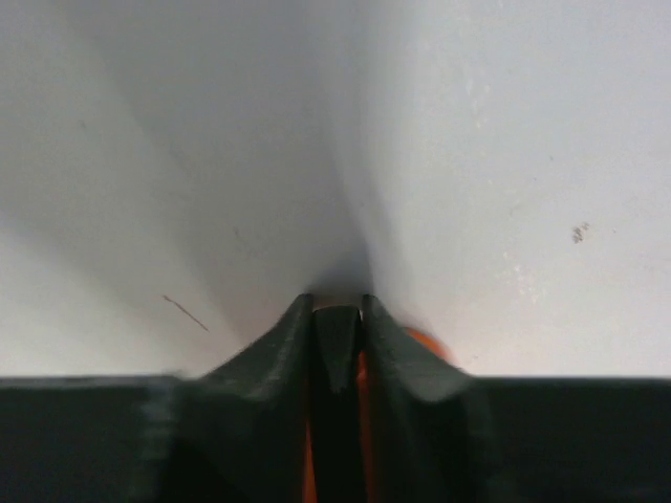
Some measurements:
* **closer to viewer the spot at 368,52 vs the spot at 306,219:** The spot at 368,52.
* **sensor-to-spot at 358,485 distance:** 9 centimetres.
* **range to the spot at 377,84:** 9 centimetres.
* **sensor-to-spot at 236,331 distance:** 17 centimetres.
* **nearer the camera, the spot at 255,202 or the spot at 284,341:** The spot at 284,341.
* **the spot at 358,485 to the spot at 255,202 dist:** 8 centimetres.
